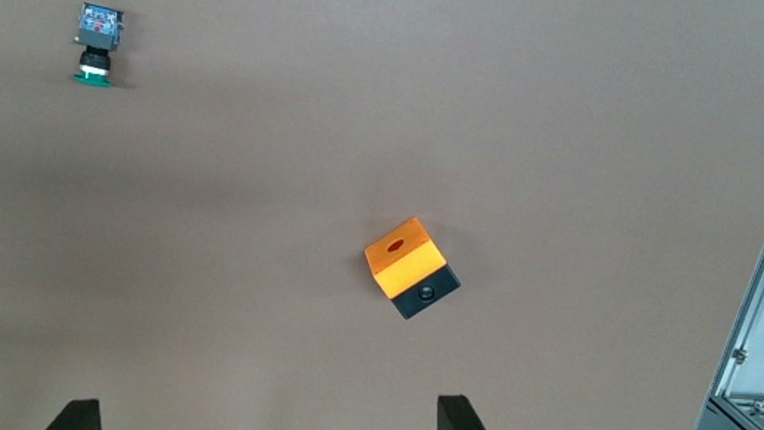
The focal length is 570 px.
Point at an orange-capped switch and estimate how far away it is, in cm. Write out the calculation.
Pixel: (411, 271)
Opposite edges: (387, 234), (432, 302)
Size in the image = √((432 − 387)² + (302 − 234)²) = 82 px
Physical size ≈ 9.2 cm
Depth = focal length × physical size ÷ size in the image = 570 × 9.2 ÷ 82 = 64.0 cm
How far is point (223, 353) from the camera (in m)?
0.708
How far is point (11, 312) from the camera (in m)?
0.678
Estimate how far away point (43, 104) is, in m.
0.607
